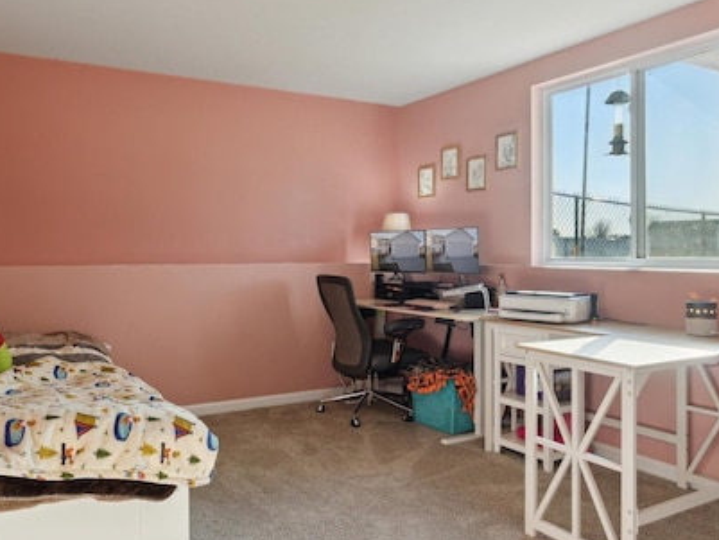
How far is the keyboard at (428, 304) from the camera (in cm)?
416.0
